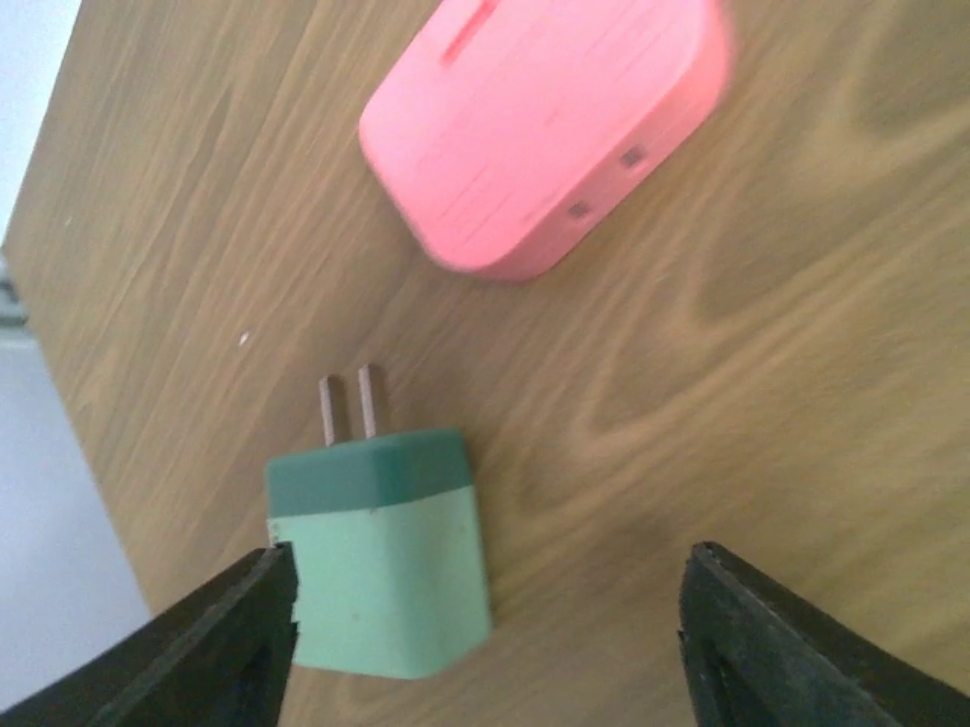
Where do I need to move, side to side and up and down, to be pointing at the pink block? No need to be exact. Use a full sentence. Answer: In the wrist camera view, aligning the jaws with the pink block takes a move of 0 inches right and 3 inches up.
